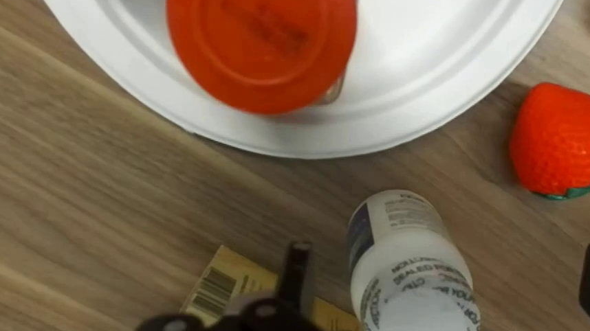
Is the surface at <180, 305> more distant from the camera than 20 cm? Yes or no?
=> Yes
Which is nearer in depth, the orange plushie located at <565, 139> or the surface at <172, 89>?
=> orange plushie located at <565, 139>
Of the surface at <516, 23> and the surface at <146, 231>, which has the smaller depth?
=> surface at <516, 23>
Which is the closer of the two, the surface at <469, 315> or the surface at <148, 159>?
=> surface at <469, 315>
